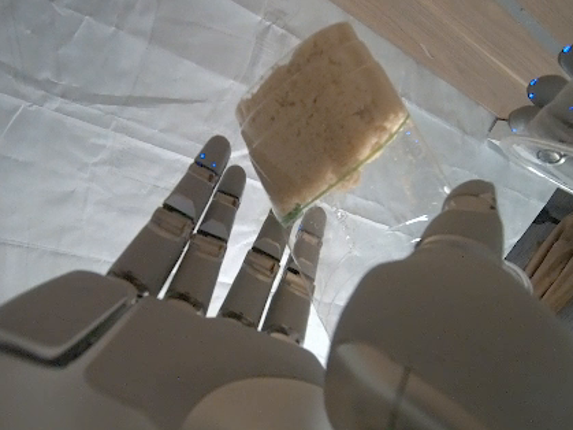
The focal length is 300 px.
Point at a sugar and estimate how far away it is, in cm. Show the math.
Pixel: (322, 114)
Edge pixels: (274, 69), (353, 174)
Size in pixels = √((353 − 274)² + (174 − 69)²) = 131 px
Real size ≈ 4.7 cm
Distance from the camera = focal length × real size / size in pixels = 300 × 4.7 / 131 = 10.8 cm
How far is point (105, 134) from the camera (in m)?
0.53
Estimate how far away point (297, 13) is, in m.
0.53
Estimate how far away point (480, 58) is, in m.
0.49
